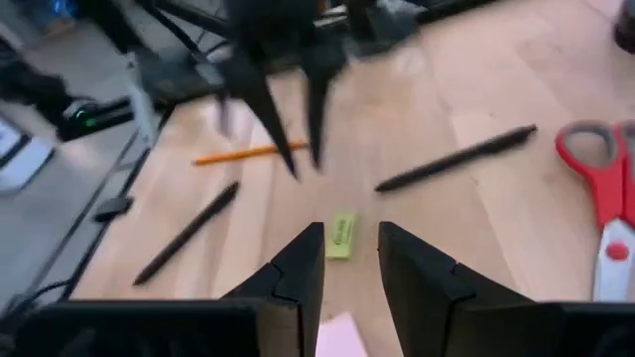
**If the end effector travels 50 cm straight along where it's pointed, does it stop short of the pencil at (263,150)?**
Nope

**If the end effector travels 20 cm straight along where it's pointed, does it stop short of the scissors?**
Nope

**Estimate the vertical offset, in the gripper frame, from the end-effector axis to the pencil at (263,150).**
4.6 cm down

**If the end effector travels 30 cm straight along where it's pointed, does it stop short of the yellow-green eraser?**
Nope

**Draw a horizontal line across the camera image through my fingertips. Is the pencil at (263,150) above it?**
Yep

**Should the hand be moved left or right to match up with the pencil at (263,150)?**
Left

